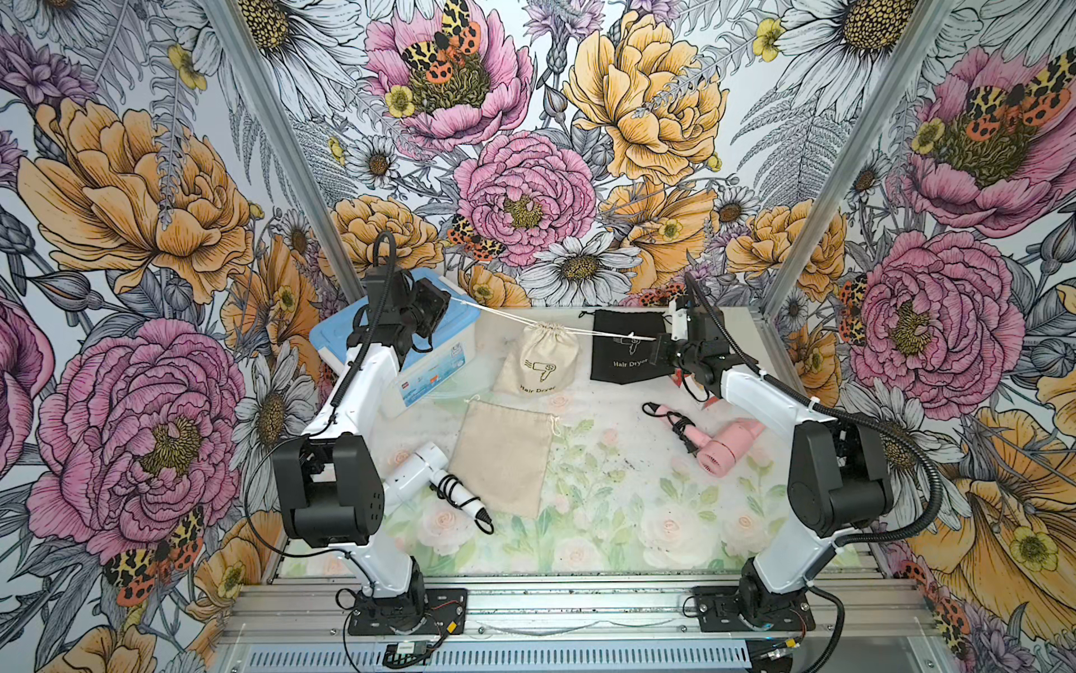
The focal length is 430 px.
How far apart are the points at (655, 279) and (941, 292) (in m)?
0.616
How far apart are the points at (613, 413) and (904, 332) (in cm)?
59.4
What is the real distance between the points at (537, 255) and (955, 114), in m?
0.846
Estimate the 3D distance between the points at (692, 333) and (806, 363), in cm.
55.0
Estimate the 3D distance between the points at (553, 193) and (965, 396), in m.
0.865
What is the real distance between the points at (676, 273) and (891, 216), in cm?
48.1
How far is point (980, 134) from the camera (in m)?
0.666
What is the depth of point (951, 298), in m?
0.717
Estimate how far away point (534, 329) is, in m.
0.927
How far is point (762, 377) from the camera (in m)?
0.617
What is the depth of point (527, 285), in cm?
122.8
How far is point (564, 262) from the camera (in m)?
1.165
